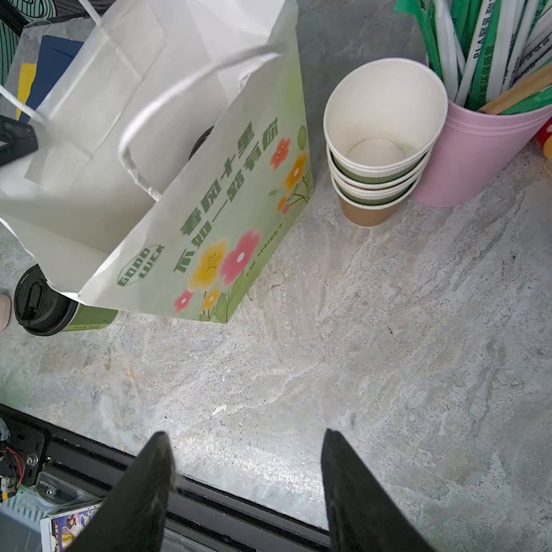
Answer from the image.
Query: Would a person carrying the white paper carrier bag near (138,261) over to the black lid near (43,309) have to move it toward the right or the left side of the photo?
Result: left
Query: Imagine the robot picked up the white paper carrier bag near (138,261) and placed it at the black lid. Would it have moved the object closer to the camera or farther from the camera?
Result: farther
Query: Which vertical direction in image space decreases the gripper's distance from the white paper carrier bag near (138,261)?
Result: up
